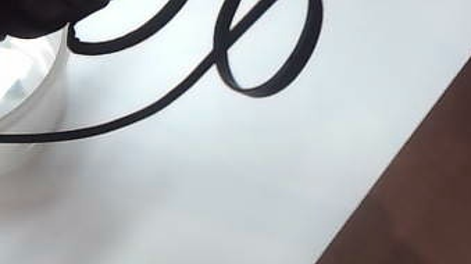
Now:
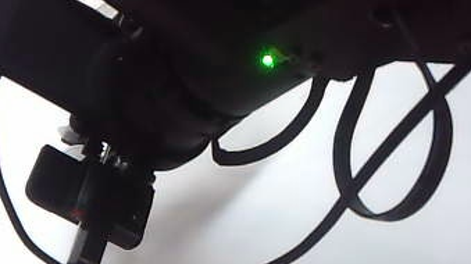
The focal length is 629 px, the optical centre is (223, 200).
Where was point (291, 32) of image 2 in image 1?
moved
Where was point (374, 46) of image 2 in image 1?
moved
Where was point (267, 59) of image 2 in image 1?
moved
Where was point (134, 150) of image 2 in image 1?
moved
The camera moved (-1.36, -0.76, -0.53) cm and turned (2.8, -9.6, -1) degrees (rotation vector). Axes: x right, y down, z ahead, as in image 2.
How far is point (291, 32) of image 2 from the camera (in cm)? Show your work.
Same point in image 1: it moved, so can't triangulate
Depth ≈ 19.2 cm
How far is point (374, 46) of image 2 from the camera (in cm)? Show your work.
Same point in image 1: it moved, so can't triangulate
Depth ≈ 18.2 cm
